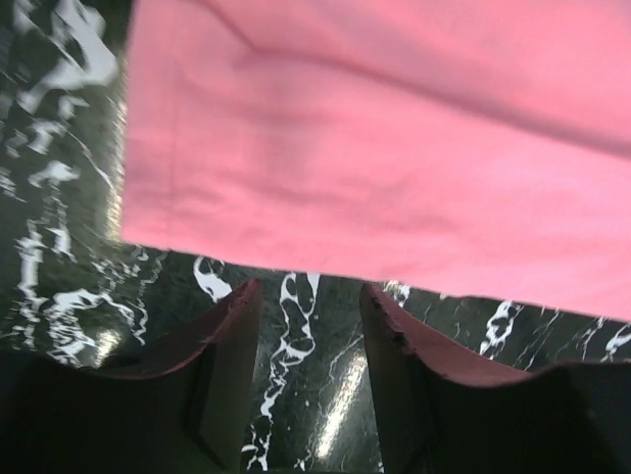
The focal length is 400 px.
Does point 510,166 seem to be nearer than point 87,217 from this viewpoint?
No

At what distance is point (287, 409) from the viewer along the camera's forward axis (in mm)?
306

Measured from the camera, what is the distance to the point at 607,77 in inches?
8.74

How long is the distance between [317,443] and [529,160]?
270 mm

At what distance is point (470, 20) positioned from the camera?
0.20m

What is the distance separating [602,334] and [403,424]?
34.2 centimetres

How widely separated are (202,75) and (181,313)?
5.66 inches

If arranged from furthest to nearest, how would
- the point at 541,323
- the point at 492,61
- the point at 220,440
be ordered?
1. the point at 541,323
2. the point at 492,61
3. the point at 220,440

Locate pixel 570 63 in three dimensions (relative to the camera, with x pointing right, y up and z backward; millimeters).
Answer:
(139, 94, -215)

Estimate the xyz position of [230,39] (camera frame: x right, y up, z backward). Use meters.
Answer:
(-0.040, 0.092, -0.184)

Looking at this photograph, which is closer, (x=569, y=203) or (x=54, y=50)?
(x=54, y=50)

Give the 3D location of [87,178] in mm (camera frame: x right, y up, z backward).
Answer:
(-117, 30, -204)

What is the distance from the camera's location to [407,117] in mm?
211

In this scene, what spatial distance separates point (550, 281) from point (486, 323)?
2.16 inches

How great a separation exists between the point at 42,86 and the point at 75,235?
0.08 metres

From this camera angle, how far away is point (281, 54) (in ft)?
0.63

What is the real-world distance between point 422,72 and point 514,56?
51 mm

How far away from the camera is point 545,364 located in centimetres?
33.9

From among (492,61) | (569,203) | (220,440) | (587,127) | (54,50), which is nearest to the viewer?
(220,440)

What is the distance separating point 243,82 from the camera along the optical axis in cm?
18.6

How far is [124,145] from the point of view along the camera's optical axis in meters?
0.19

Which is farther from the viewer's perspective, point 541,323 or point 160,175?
point 541,323

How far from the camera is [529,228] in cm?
25.7
